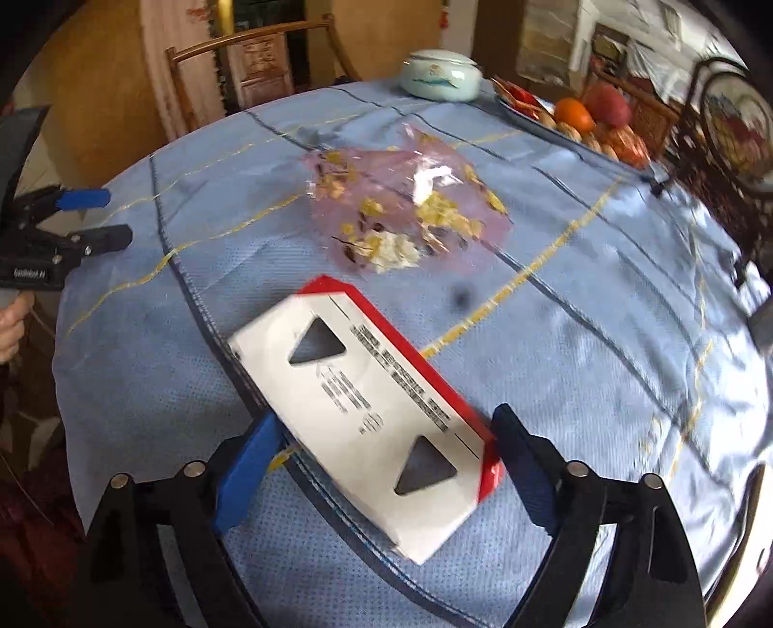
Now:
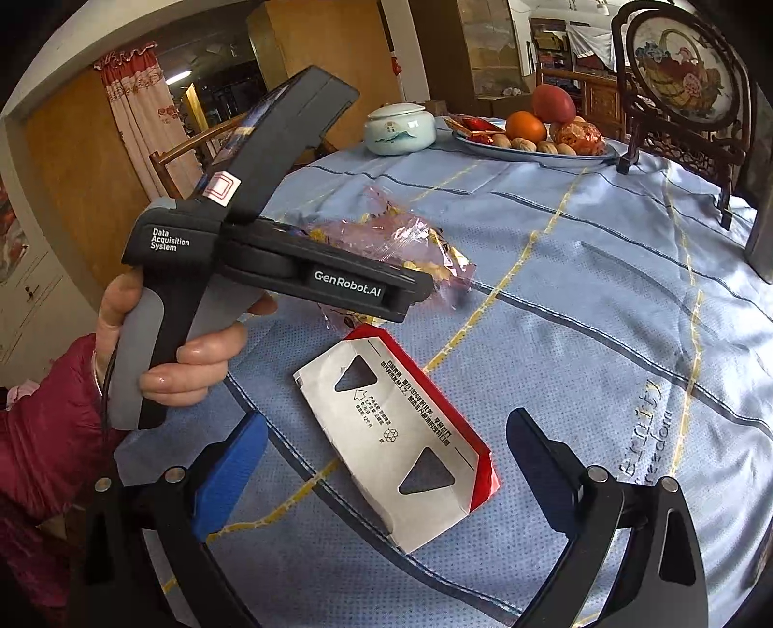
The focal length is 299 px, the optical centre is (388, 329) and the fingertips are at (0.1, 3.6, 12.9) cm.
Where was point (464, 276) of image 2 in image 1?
[494, 242]
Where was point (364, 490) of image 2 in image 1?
[345, 490]
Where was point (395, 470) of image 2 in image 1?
[386, 467]
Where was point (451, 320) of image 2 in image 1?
[476, 289]
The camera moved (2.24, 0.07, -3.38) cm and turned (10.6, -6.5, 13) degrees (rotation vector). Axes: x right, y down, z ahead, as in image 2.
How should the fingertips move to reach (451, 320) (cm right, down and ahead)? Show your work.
Same point in image 1: (476, 289)
Lens distortion: small
With the camera's turn undone = (476, 289) rotated by (-10.6, 6.5, -13) degrees = (507, 321)
Shift in x = 507 - 451 = 56 px
Pixels from centre = 507 - 388 = 119 px
Depth = (focal length * move right - pixels from centre * move ahead) / shift = (299 * 2.24 - 119 * (-3.38)) / 56 = (669.76 - (-402.22)) / 56 = 1071.98 / 56 = 19.1 cm
Right of the camera = (x - centre x) * depth / focal length = (451 - 388) * 19.1 / 299 = 4.0 cm
Down from the camera = (y - centre y) * depth / focal length = (320 - 329) * 19.1 / 299 = -0.6 cm
Offset = (right, down, depth) - fingertips = (4.0, -0.6, 19.1) - (0.1, 3.6, 12.9) = (3.9, -4.2, 6.2) cm
Between the fingers? no
